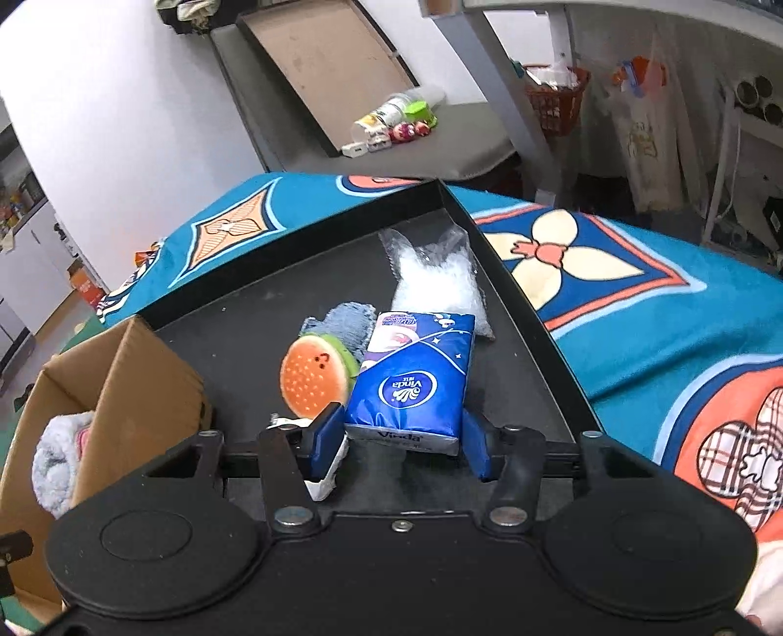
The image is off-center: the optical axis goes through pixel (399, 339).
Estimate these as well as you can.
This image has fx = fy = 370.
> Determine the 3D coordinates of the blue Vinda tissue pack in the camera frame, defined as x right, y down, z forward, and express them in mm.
(2, 26, 135)
